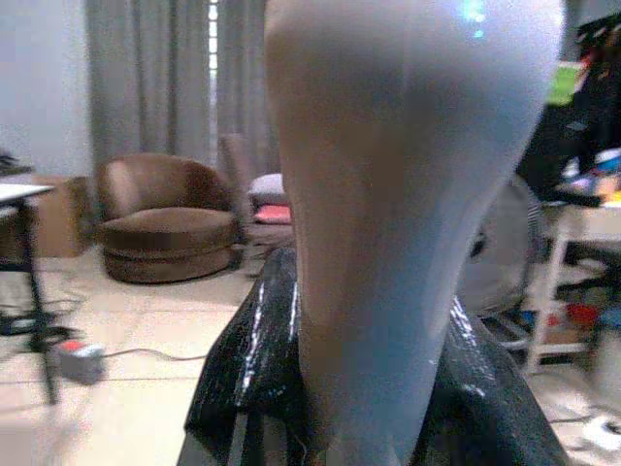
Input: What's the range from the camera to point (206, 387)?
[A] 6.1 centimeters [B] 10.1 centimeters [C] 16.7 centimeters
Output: [A] 6.1 centimeters
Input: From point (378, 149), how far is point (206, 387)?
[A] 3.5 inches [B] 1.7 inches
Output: [B] 1.7 inches
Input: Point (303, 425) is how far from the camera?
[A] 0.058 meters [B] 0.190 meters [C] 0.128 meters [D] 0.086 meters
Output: [A] 0.058 meters
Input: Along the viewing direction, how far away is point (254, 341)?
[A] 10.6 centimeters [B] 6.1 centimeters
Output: [B] 6.1 centimeters
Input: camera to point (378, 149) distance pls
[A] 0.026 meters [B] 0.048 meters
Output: [B] 0.048 meters
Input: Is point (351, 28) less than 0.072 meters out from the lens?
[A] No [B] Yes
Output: [B] Yes
